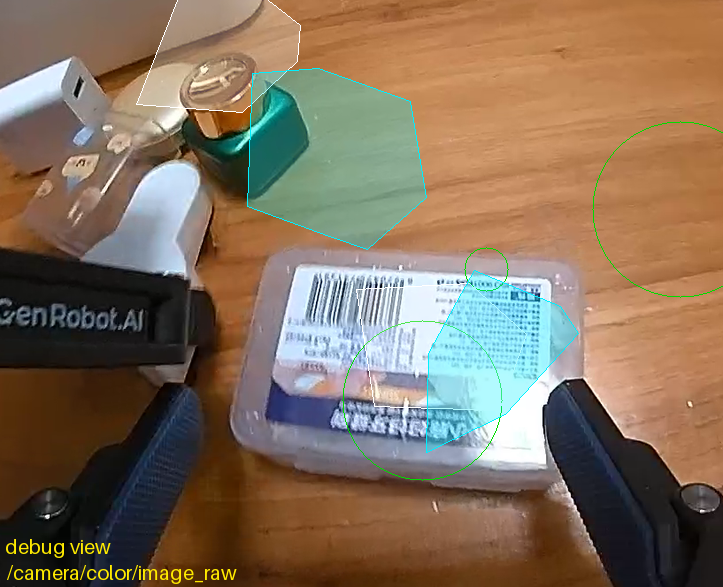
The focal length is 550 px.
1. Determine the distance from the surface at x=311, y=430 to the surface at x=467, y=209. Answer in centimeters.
9.4 cm
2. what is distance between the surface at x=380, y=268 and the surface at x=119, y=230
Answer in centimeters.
9.1 cm
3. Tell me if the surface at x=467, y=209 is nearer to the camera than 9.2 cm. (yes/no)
No
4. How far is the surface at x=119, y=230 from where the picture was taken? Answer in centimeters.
17.0 cm
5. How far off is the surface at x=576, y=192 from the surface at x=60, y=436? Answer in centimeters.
20.7 cm
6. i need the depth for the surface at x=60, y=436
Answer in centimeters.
17.7 cm
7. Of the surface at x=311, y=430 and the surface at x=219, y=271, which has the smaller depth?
The surface at x=311, y=430
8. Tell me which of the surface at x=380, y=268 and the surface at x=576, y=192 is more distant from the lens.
The surface at x=576, y=192
